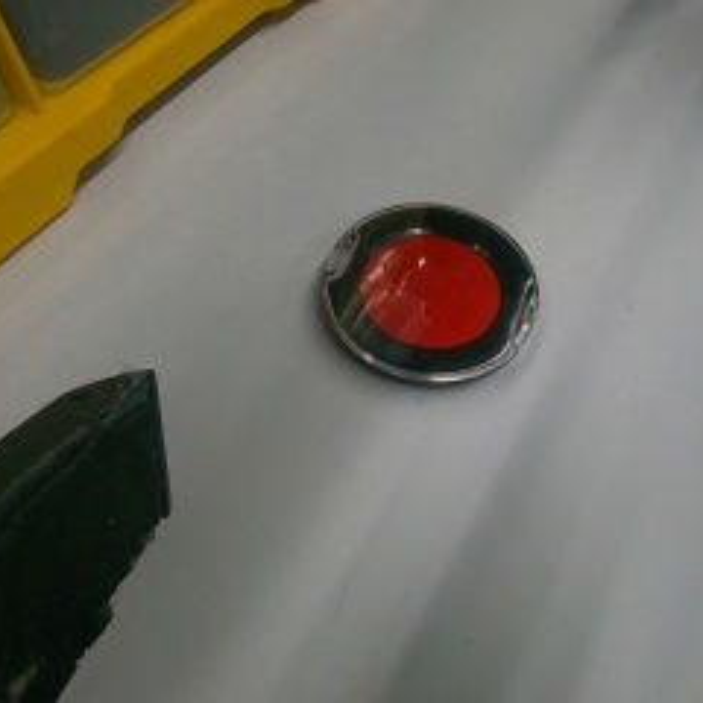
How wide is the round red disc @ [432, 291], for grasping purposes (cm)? Approximately 4.1 cm.
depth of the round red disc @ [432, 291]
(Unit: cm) I'd say 18.7 cm.
